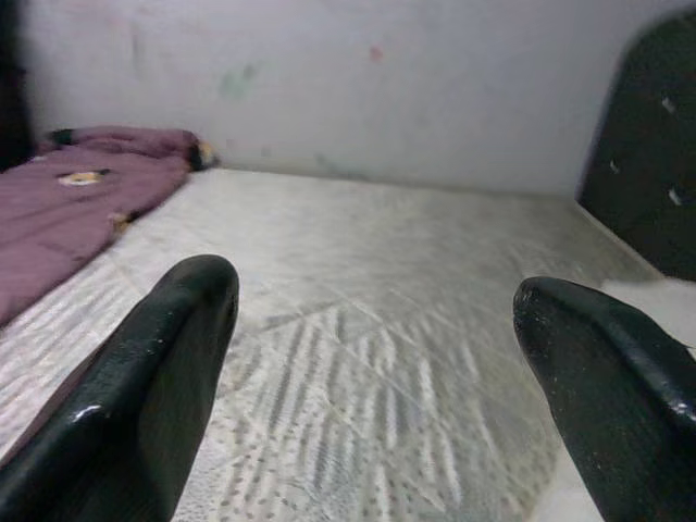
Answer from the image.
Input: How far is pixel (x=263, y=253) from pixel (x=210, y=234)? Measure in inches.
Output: ~6.0 in.
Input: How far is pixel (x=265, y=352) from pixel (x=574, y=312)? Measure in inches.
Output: ~24.4 in.
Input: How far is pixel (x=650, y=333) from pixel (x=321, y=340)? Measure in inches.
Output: ~25.3 in.
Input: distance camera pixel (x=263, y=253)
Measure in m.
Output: ~0.936 m.
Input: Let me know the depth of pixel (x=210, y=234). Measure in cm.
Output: ~99.7 cm.
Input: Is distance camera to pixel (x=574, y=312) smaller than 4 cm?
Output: Nope.
